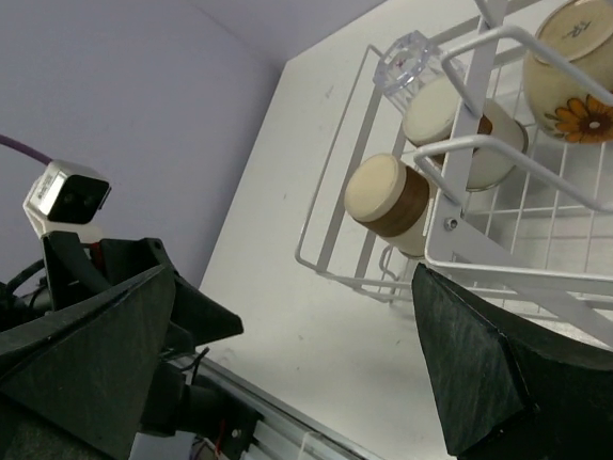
Quick one: depth of the spot at 91,450? Tell me briefly. It's about 95 mm away.
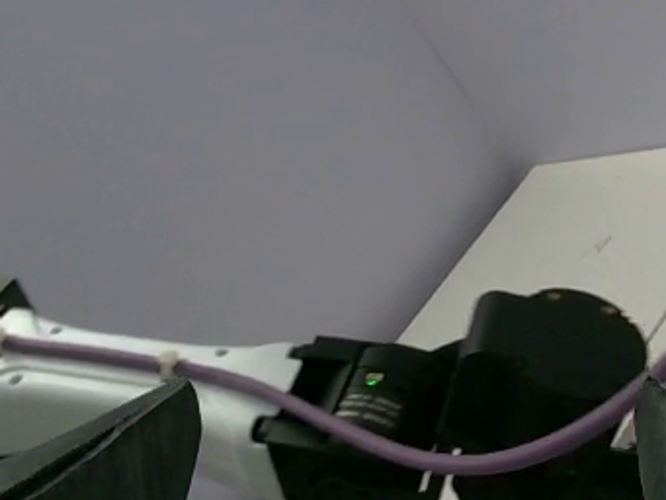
Quick one: depth of the spot at 311,237? Tell me briefly. It's about 1007 mm away.
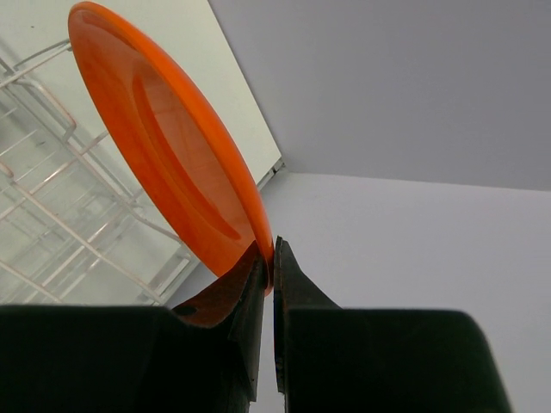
Quick one: depth of the spot at 164,292? Tell me briefly. It's about 539 mm away.
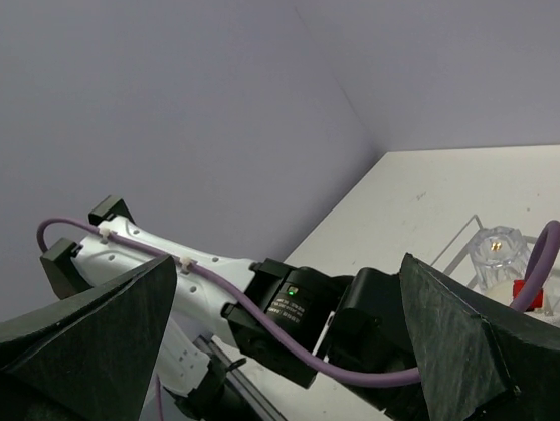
Quick one: depth of the spot at 330,143? Tell me briefly. It's about 1083 mm away.
